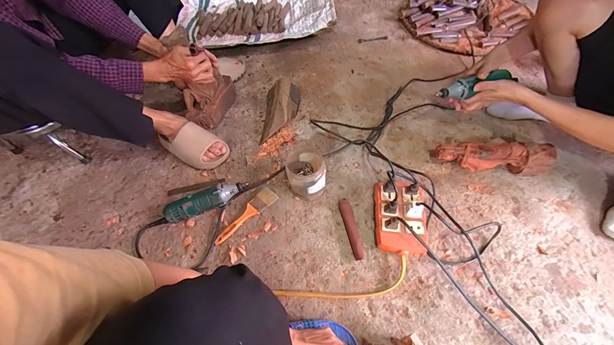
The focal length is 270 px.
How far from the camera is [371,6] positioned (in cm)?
124.3

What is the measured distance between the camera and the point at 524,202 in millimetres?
681

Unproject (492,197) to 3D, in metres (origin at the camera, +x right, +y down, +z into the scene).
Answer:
(0.465, 0.063, 0.690)

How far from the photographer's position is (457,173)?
2.410ft

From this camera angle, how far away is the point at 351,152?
30.88 inches

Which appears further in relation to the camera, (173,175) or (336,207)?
(173,175)

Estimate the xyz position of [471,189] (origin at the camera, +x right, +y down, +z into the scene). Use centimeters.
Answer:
(42.2, 4.4, 70.5)

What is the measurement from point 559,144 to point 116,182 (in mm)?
1251

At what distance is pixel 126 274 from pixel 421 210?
0.58 m

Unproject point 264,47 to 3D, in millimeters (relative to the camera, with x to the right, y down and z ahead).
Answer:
(-163, -483, 1060)

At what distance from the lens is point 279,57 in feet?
3.43

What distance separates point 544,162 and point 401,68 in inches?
21.36

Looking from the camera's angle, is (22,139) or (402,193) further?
(22,139)

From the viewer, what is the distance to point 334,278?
0.60 m

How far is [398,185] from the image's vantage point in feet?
2.21

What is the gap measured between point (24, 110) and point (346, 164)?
2.221 ft

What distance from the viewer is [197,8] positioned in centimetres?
122.2

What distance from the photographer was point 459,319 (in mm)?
543

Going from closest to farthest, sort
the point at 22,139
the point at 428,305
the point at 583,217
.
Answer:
the point at 428,305
the point at 583,217
the point at 22,139

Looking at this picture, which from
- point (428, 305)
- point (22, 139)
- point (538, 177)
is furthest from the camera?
point (22, 139)

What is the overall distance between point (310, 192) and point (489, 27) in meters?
1.01

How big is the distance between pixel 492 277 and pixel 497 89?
1.425 ft

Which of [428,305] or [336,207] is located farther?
[336,207]
